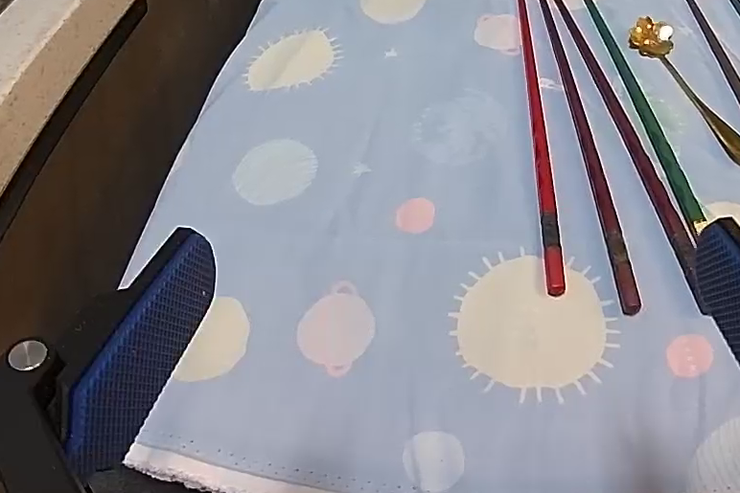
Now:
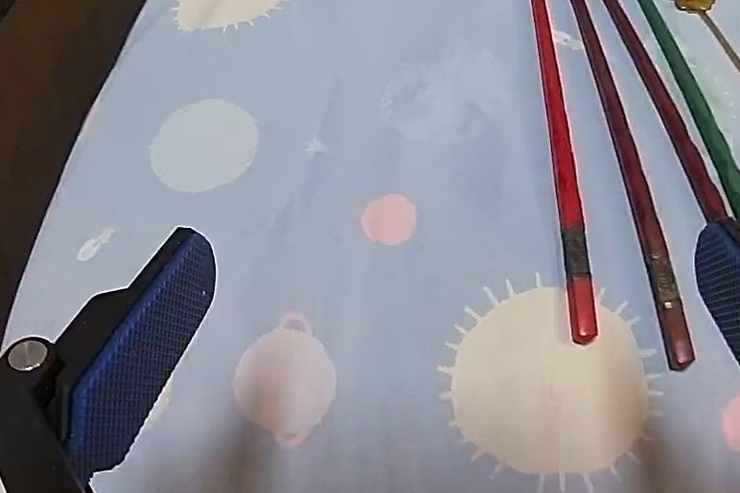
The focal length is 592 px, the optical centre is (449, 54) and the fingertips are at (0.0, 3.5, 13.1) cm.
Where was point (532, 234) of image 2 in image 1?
[520, 221]
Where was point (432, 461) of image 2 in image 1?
[442, 381]
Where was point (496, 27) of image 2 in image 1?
[497, 78]
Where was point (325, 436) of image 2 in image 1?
[363, 366]
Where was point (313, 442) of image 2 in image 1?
[355, 371]
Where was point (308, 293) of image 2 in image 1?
[354, 268]
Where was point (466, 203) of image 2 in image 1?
[471, 202]
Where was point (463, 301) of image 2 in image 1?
[467, 267]
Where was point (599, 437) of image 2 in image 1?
[567, 361]
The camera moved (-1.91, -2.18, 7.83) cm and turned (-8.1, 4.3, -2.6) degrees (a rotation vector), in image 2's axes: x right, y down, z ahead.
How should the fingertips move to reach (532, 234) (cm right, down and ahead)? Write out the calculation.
Same point in image 1: (520, 221)
Lens distortion: small
With the camera's turn undone = (520, 221) rotated by (8.1, -4.3, 2.6) degrees = (468, 135)
Disparity in y = 135 - 234 = -99 px
Pixels from centre = 135 - 54 = 81 px
Depth = (focal length · move down - pixels from centre · move ahead) / disparity = (592 · (-2.18) - 81 · 7.83) / (-99) = (-1290.56 - 634.23) / (-99) = -1924.79 / (-99) = 19.4 cm
Right of the camera ≈ 2.8 cm
Down from the camera ≈ 6.1 cm
From the fingertips = (right, down, depth) - fingertips = (2.8, 6.1, 19.4) - (0.0, 3.5, 13.1) = (2.8, 2.6, 6.3) cm
Is that point where the fingertips would close? no
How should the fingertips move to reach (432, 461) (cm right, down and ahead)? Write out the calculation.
Same point in image 1: (442, 381)
Lens distortion: too large to triangulate
Depth by eye ≈ 14.2 cm
Right of the camera ≈ -0.5 cm
Down from the camera ≈ 11.8 cm
From the fingertips = (right, down, depth) - fingertips = (-0.5, 11.8, 14.2) - (0.0, 3.5, 13.1) = (-0.5, 8.3, 1.1) cm
Is that point where the fingertips would close? no
